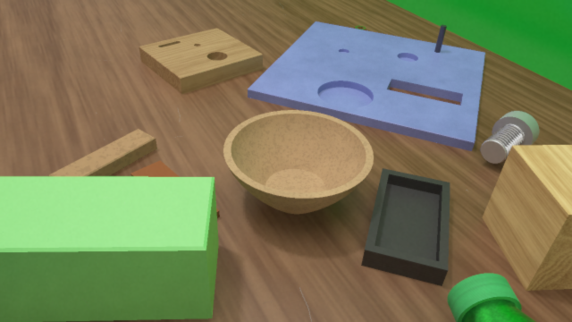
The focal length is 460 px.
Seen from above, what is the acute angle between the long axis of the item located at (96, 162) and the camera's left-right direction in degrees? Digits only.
53

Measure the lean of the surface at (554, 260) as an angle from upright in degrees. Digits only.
0

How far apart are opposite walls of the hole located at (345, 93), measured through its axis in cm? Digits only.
5

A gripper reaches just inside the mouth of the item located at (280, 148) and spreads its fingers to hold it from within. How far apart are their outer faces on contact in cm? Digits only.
9

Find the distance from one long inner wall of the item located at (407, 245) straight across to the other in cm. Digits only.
4

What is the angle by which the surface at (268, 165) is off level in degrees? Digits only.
49

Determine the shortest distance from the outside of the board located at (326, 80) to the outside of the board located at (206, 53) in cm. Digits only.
1

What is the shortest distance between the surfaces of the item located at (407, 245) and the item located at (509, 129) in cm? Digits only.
5

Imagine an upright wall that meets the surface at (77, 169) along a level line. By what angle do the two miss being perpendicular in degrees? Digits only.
0

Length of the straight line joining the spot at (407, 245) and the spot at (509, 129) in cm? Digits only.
14

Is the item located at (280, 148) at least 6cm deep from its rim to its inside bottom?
no

